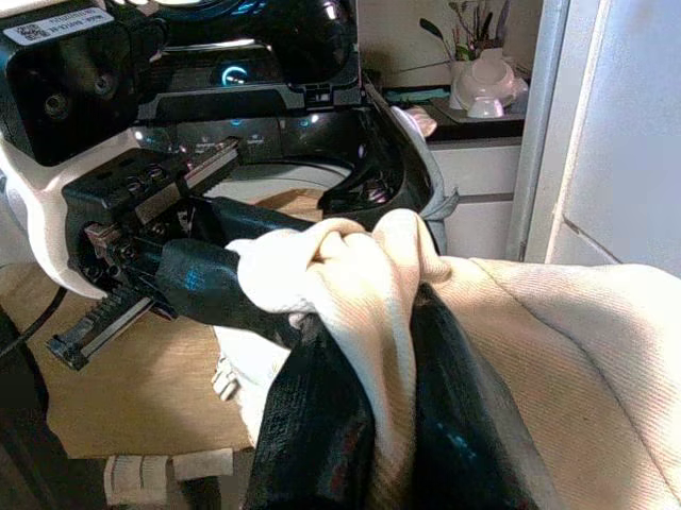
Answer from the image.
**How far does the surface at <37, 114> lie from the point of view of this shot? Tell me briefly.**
Around 12.5 cm.

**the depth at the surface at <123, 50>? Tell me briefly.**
Roughly 14.2 cm from the viewpoint.

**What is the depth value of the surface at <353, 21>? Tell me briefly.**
56.4 cm.

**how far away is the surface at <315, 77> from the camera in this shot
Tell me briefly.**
Depth: 63.3 cm.

